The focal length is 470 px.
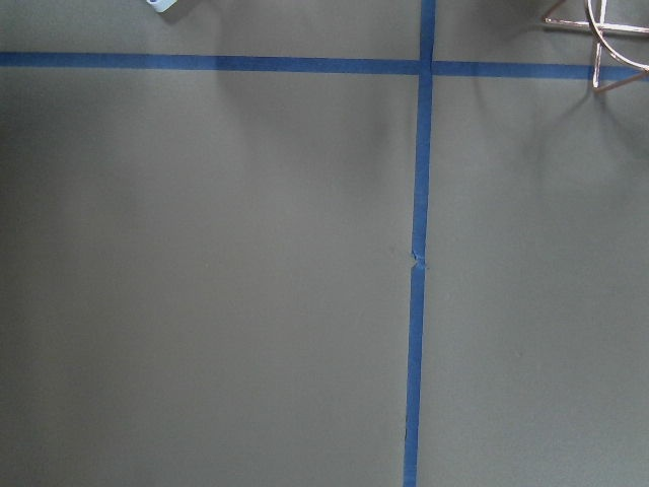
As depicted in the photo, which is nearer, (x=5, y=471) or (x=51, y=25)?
(x=51, y=25)

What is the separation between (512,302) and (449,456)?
0.12 m

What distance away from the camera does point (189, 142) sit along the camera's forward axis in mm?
331

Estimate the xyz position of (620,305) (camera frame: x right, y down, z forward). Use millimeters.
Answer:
(217, 44, 345)

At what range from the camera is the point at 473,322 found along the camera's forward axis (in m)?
0.35

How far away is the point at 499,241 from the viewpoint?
1.115ft

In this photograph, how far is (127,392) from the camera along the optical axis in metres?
0.35

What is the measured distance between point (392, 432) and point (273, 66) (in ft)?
0.92

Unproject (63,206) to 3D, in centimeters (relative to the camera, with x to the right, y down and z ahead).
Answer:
(-18.6, -2.8, 33.4)

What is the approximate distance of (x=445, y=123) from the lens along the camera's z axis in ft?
1.09

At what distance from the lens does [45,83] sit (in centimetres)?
32.6

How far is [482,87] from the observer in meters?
0.33

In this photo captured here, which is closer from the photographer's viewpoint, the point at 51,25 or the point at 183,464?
the point at 51,25

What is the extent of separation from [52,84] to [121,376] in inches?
8.38

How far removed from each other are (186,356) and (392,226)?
0.585 ft

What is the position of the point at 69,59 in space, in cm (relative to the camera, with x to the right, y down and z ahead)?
(-17.6, -12.9, 32.4)

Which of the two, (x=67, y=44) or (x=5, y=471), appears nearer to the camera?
(x=67, y=44)

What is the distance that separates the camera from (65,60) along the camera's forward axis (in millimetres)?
324

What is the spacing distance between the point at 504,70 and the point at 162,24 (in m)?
0.24

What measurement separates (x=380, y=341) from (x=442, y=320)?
0.05 meters

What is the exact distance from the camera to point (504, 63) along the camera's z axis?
1.073 ft
